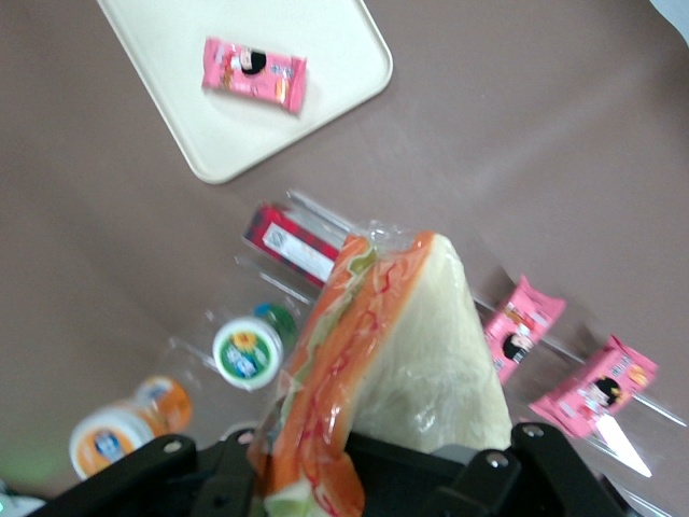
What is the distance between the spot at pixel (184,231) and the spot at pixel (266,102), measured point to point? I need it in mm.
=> Approx. 182 mm
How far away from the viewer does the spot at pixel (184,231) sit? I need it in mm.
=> Approx. 505 mm
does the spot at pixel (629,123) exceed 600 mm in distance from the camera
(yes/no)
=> No
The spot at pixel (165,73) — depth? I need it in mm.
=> Approx. 489 mm
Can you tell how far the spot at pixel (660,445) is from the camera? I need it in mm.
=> Approx. 493 mm
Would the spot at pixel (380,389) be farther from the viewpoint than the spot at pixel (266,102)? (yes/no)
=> No
